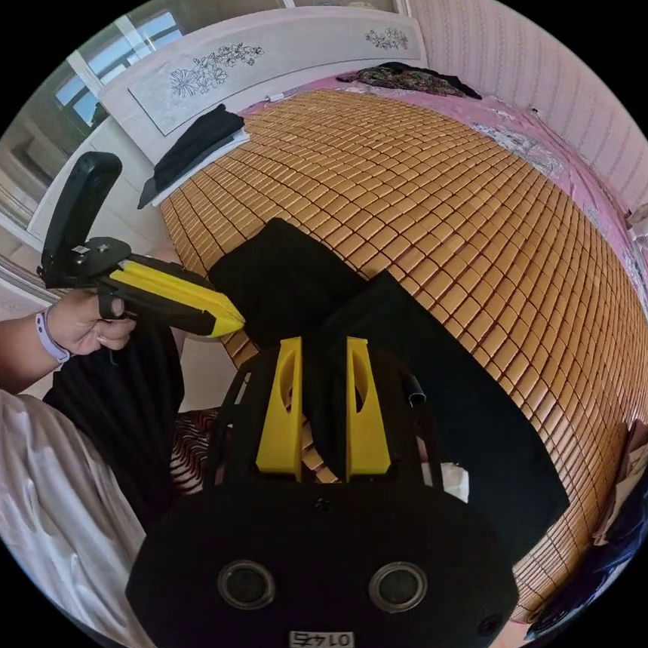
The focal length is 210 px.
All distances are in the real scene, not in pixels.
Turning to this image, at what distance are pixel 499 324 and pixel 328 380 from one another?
0.212 meters

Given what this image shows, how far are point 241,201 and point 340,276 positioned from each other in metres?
0.252

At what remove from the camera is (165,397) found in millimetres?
237

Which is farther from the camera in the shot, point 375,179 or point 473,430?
point 375,179

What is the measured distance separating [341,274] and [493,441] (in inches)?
10.07

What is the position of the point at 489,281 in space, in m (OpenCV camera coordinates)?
(0.212, -0.057, 0.219)

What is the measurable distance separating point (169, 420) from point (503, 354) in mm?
441

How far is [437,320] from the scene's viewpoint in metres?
0.214

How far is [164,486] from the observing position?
17.7cm

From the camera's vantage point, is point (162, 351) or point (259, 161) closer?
point (162, 351)

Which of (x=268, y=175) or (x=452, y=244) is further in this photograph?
(x=268, y=175)

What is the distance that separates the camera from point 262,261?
0.271 m

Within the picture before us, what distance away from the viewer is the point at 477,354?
0.196 m

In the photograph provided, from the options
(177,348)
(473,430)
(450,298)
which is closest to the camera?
(473,430)

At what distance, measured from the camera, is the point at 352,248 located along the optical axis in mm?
259

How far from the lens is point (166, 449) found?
0.684 ft

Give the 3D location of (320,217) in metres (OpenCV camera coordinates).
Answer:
(-0.004, -0.154, 0.286)

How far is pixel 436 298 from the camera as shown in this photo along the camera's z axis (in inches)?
8.77

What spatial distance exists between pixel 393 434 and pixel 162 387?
309 mm

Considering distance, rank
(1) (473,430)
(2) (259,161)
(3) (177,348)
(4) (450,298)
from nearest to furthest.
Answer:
(1) (473,430) → (4) (450,298) → (3) (177,348) → (2) (259,161)

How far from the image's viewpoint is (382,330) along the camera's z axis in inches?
8.47

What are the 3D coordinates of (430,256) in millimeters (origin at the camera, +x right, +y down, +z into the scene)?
(133, -86, 239)

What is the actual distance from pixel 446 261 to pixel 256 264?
247 millimetres
